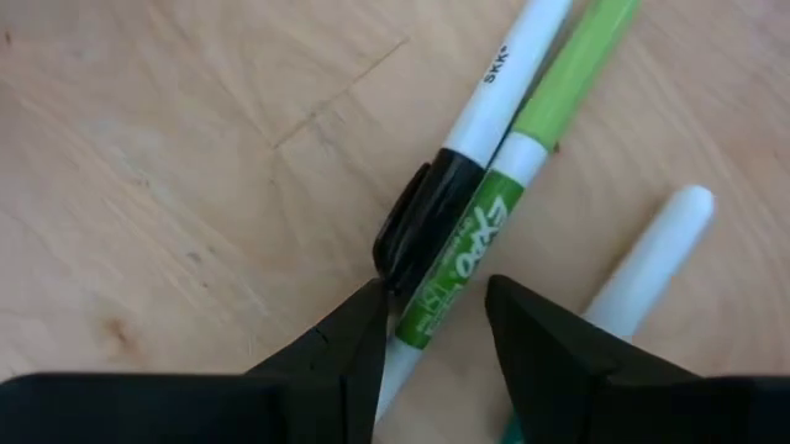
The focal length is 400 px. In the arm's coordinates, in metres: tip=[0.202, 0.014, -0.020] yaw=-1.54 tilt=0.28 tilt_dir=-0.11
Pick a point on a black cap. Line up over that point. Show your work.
Black cap: pixel (432, 216)
Spot straight below the gripper: (436, 291)
Offset right in the picture ~ -0.003 m
Offset up in the picture ~ 0.022 m
Picture right, in the arm's axes = (cos(yaw), sin(yaw)) = (cos(-1.54), sin(-1.54)) = (0.031, -1.000)
Picture up, in the arm's axes = (-sin(yaw), cos(yaw)) = (1.000, 0.031)
Move = offset right * picture right + offset up * picture up = -0.003 * (0.031, -1.000) + 0.022 * (1.000, 0.031) = (0.022, 0.004) m
New position = tip + move = (0.202, 0.014) + (0.022, 0.004) = (0.224, 0.018) m
Distance to move = sqrt(0.022**2 + 0.004**2) = 0.022 m
Lined up already (within 0.02 m)? 0.022 >= 0.02, so no
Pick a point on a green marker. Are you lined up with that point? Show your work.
Green marker: pixel (491, 232)
Spot straight below the gripper: (436, 291)
Offset right in the picture ~ 0.011 m
Offset up in the picture ~ 0.019 m
Picture right, in the arm's axes = (cos(yaw), sin(yaw)) = (cos(-1.54), sin(-1.54)) = (0.031, -1.000)
Picture up, in the arm's axes = (-sin(yaw), cos(yaw)) = (1.000, 0.031)
Move = offset right * picture right + offset up * picture up = 0.011 * (0.031, -1.000) + 0.019 * (1.000, 0.031) = (0.019, -0.010) m
New position = tip + move = (0.202, 0.014) + (0.019, -0.010) = (0.221, 0.004) m
Distance to move = sqrt(0.019**2 + (-0.010)**2) = 0.021 m
Lined up (within 0.02 m)? 0.021 >= 0.02, so no
